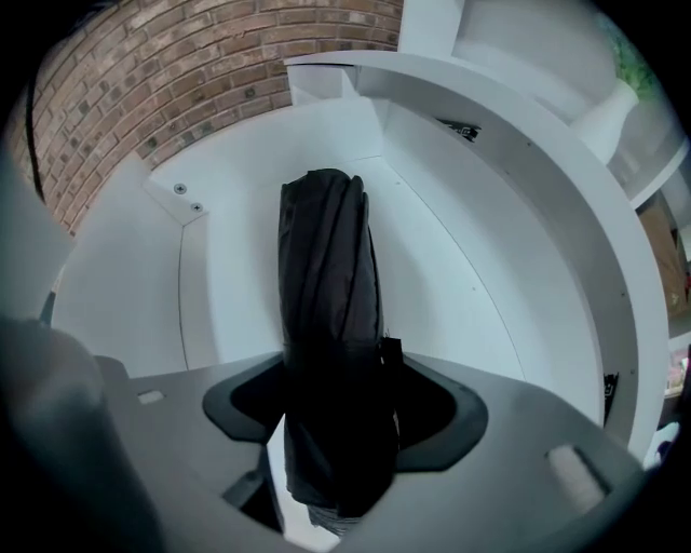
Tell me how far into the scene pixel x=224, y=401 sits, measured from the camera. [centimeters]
I'd estimate 4.5 cm.

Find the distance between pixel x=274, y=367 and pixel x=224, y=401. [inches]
1.4 in or so.

